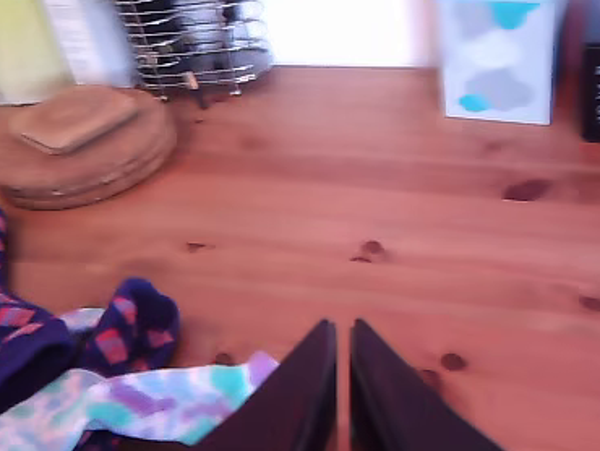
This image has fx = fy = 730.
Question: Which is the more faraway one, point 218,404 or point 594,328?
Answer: It would be point 594,328.

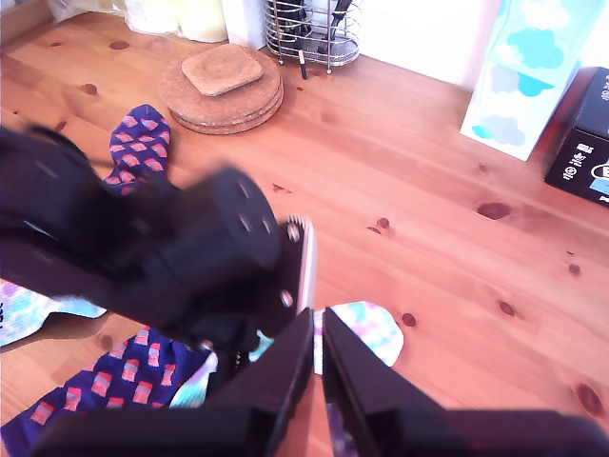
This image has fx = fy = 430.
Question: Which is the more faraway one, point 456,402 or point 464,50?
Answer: It would be point 464,50.

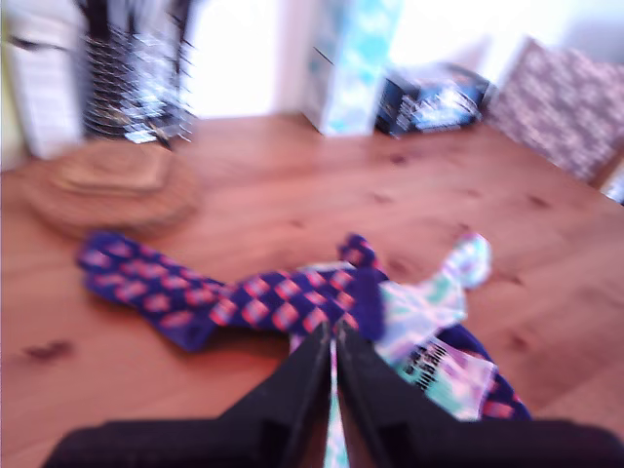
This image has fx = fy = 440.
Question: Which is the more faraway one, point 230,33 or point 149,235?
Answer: It would be point 230,33.

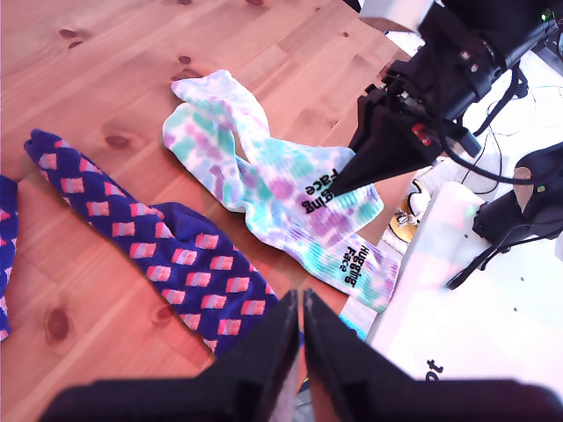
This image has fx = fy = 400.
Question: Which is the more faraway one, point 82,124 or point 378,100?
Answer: It would be point 82,124.

